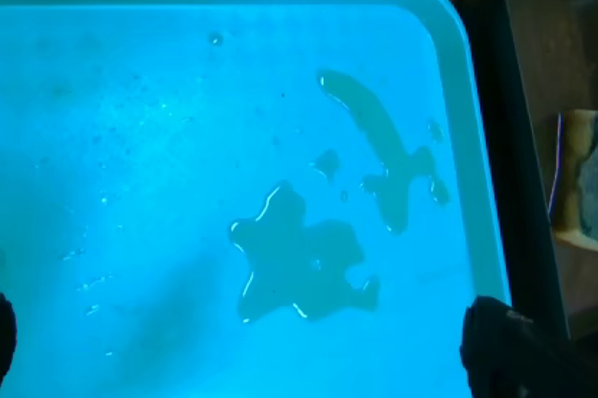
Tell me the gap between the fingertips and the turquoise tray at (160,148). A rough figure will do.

I estimate 149 mm.

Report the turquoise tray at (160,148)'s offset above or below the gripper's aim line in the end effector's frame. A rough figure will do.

The gripper should go 30 mm down.

